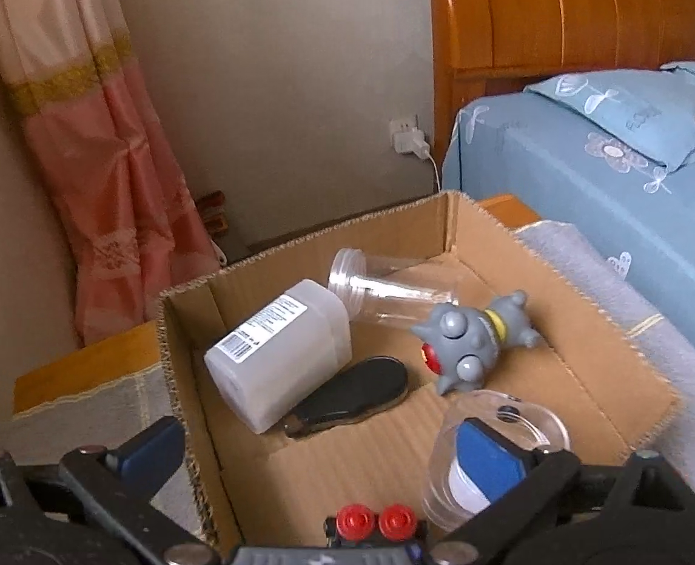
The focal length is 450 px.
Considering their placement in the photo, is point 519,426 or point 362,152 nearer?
point 519,426

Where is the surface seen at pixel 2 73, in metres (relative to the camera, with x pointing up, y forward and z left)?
(0.348, 0.505, 0.537)

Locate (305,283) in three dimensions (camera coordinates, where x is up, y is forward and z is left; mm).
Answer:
(0, 286, 27)

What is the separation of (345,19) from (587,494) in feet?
3.733

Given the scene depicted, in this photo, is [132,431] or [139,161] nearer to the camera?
[132,431]

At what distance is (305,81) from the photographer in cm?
104.5

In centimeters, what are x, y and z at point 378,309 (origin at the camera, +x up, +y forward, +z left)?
(-1.9, 32.3, -2.2)

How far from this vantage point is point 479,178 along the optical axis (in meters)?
1.012

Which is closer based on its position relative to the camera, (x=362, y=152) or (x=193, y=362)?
(x=193, y=362)

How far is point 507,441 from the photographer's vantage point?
0.118 m

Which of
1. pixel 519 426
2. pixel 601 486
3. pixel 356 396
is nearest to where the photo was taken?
pixel 601 486

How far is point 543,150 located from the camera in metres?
0.808

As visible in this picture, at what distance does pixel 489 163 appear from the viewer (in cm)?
96.4

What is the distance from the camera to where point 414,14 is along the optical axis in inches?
40.31

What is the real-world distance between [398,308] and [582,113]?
0.878 metres

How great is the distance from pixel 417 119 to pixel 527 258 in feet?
3.372

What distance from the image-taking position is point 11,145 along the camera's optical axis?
1.866ft

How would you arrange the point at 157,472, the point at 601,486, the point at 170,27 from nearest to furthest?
the point at 601,486 → the point at 157,472 → the point at 170,27

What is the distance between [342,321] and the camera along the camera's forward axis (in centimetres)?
27.9

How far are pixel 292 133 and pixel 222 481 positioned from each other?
39.57 inches

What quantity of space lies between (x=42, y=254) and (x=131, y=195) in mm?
189

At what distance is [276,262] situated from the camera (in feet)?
1.085

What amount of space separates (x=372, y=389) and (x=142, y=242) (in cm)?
62.0
